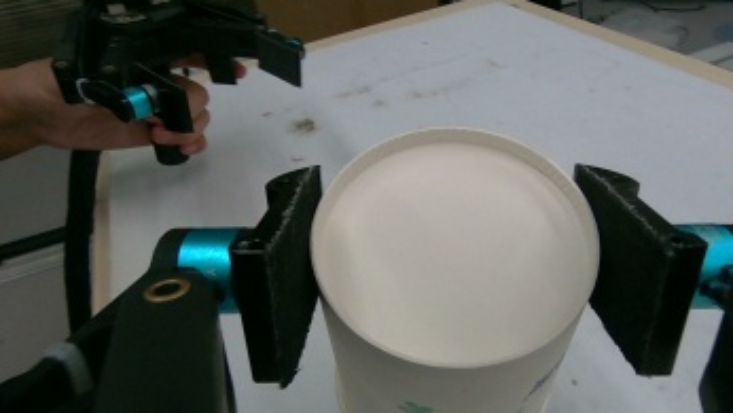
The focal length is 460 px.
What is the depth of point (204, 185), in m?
0.364
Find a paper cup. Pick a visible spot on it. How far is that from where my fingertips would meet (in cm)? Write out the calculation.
Where the fingertips would meet: at (447, 252), depth: about 11.2 cm
Paper cup: at (456, 234), depth: about 8.9 cm
Forward = object depth - fingertip depth = 8.9 - 11.2 = -2.3 cm
Right of the fingertips: about 0.0 cm
Down from the fingertips: about -0.5 cm
Distance = sqrt(forward^2 + right^2 + down^2) = sqrt((-2.3)^2 + 0.0^2 + (-0.5)^2) = 2.4 cm
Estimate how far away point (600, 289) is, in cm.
9.3
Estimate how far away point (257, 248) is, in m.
0.073
